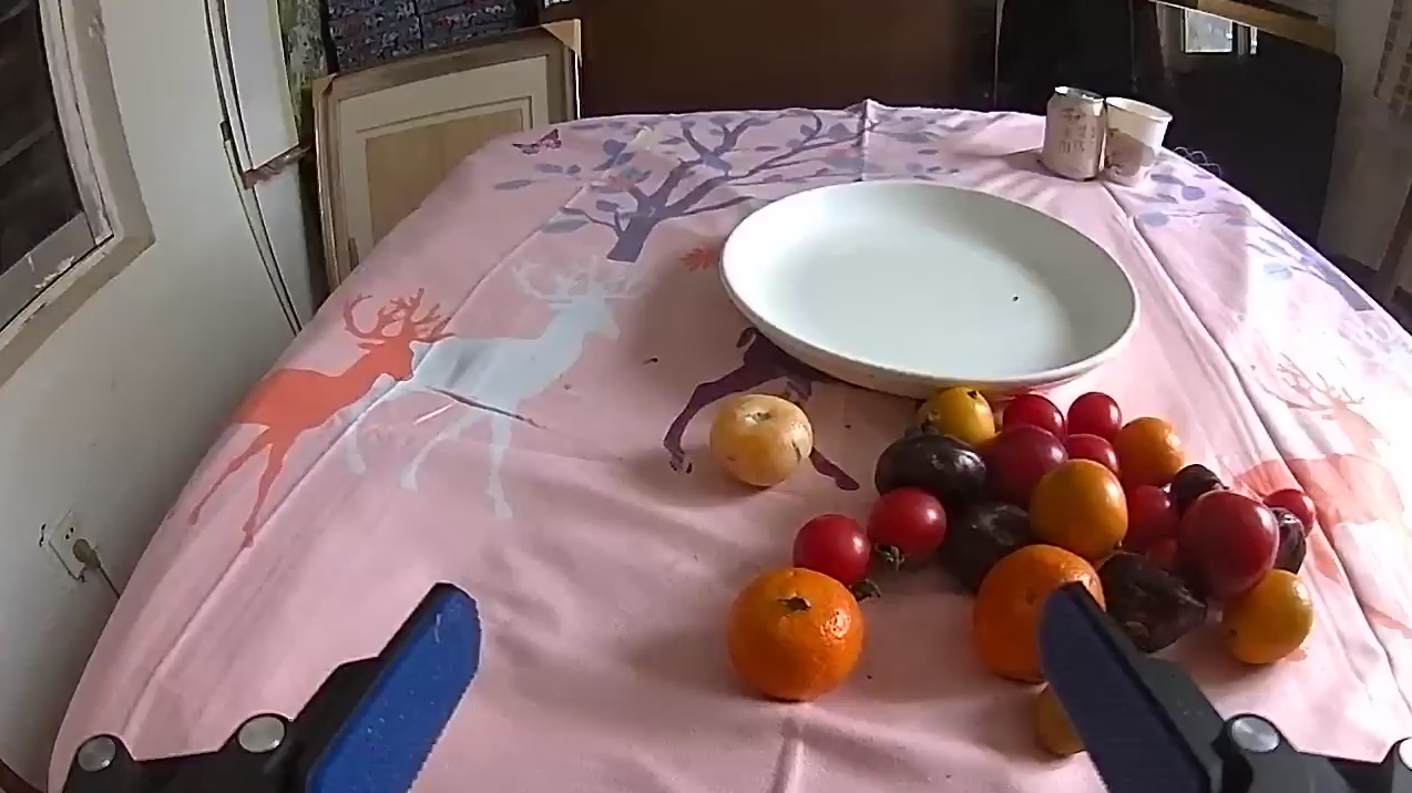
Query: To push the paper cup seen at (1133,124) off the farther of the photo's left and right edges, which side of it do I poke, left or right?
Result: right
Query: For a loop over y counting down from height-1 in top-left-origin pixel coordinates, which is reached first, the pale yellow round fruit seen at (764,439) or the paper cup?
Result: the pale yellow round fruit
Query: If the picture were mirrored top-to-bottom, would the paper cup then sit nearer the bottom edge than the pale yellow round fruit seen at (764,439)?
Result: yes
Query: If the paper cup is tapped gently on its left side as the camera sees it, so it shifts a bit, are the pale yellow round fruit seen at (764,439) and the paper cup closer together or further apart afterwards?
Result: further apart
